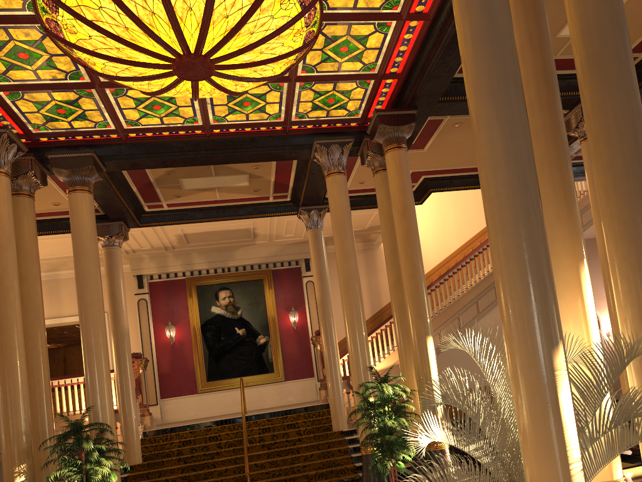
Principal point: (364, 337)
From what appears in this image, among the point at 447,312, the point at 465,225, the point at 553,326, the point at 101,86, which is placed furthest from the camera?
the point at 465,225

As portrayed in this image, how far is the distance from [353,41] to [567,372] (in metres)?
5.54

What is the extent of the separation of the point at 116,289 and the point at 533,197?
9.92 meters

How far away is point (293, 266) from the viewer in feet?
55.2

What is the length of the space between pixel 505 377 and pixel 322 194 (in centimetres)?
855

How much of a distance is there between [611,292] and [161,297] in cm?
1230

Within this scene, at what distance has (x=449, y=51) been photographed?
692cm

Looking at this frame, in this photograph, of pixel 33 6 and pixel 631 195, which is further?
pixel 33 6

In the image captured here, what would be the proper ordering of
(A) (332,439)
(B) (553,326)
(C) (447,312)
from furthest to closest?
(C) (447,312)
(A) (332,439)
(B) (553,326)

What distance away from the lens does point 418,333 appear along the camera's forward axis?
8.09 m

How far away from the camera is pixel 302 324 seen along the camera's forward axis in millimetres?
16732

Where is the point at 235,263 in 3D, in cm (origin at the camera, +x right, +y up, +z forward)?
(-384, 222, 1615)

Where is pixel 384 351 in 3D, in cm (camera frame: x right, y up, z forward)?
(62, -39, 1655)

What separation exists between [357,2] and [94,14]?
9.10ft

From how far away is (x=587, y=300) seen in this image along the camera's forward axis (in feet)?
13.8

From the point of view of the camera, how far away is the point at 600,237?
8.96 m

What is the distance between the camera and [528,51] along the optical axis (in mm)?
4369

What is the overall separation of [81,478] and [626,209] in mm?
6964

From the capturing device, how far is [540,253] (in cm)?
326

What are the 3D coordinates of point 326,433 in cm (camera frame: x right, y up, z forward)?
(-77, -203, 1159)

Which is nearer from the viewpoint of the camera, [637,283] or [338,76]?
[637,283]

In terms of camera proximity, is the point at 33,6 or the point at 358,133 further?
the point at 358,133

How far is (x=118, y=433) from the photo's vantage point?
12.1 metres
